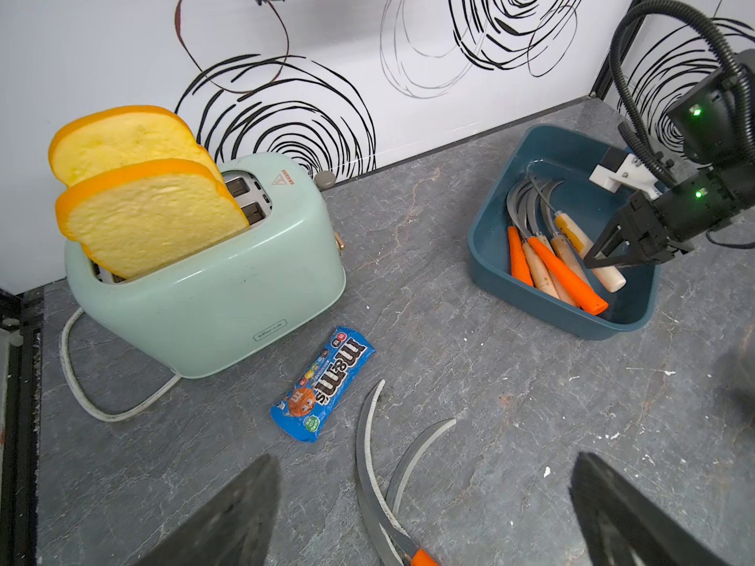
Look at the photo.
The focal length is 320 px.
The candy pack sits 0.31 m from the gripper's fingertips.
The storage box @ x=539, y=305 is located 0.35 m from the end effector's fingertips.
